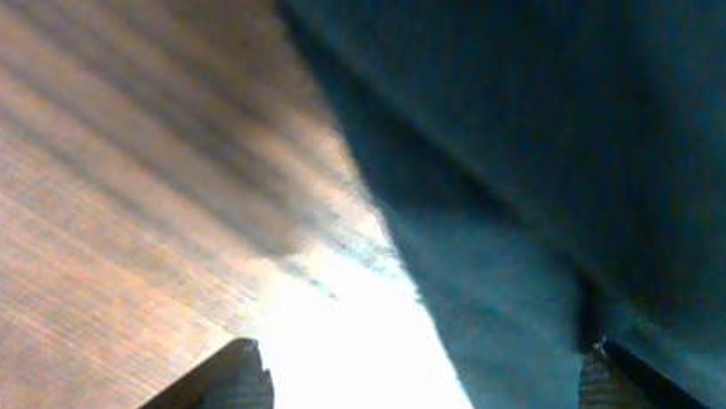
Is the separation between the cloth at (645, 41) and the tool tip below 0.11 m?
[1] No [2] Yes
2
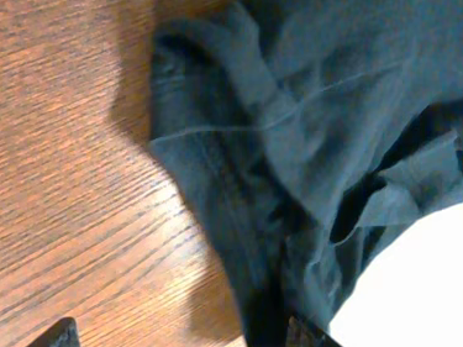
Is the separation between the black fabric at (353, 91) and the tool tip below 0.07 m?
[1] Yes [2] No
2
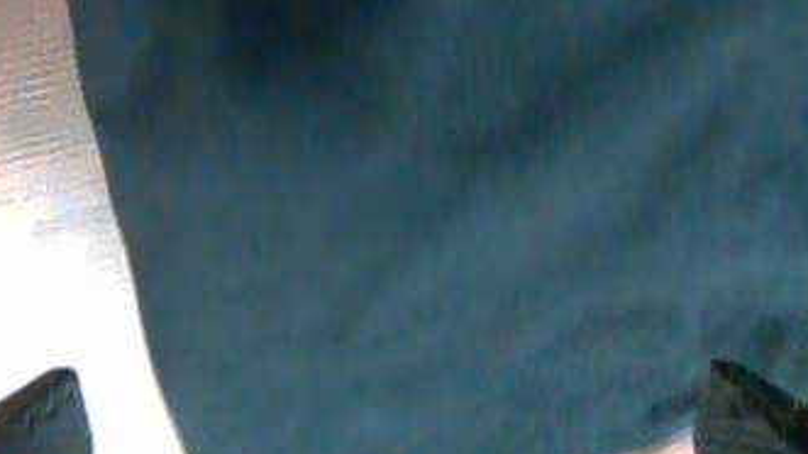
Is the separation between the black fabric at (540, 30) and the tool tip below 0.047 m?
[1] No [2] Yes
1
